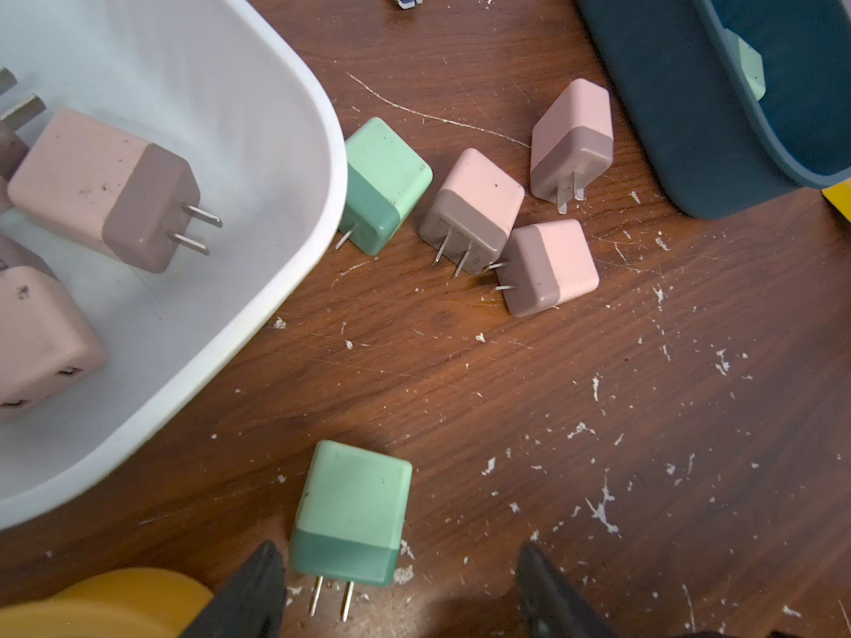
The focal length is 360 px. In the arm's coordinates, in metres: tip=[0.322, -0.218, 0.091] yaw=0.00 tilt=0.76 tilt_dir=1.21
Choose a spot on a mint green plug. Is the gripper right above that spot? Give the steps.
Mint green plug: at (352, 513)
Where the gripper would land: (357, 516)
Gap right in the picture ≈ -0.001 m
Gap up in the picture ≈ 0.001 m
Picture right, in the arm's axes = (cos(yaw), sin(yaw)) = (cos(0.00), sin(0.00)) = (1.000, 0.000)
Picture up, in the arm's axes = (-sin(yaw), cos(yaw)) = (0.000, 1.000)
Move = gap right × picture right + gap up × picture up = -0.001 × (1.000, 0.000) + 0.001 × (0.000, 1.000) = (-0.001, 0.001) m
New position = tip + move = (0.322, -0.218) + (-0.001, 0.001) = (0.321, -0.217) m
Distance to move = √((-0.001)² + 0.001²) = 0.001 m
Lined up (within 0.02 m)? 0.001 < 0.02, so yes
